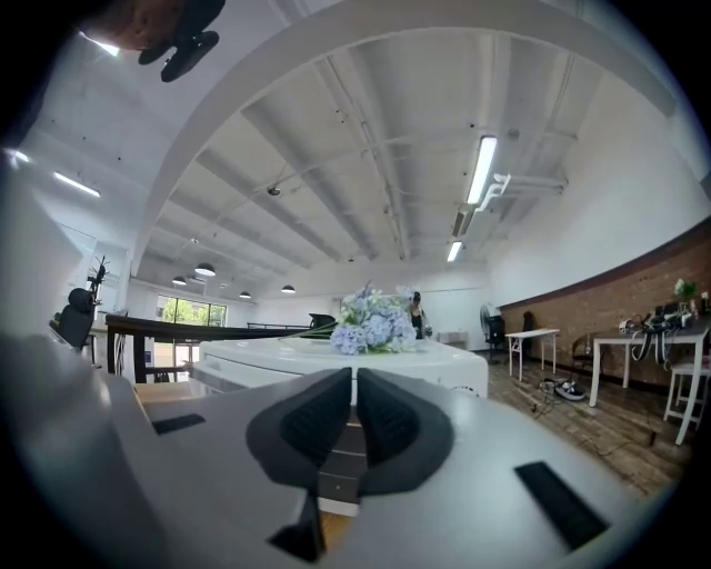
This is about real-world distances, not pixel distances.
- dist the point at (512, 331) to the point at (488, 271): 7.7ft
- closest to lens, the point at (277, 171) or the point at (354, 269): The point at (277, 171)
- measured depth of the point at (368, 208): 12.6ft
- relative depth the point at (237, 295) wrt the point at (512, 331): 6.8ft
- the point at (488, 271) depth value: 17.3ft
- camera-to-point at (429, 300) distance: 18.7ft
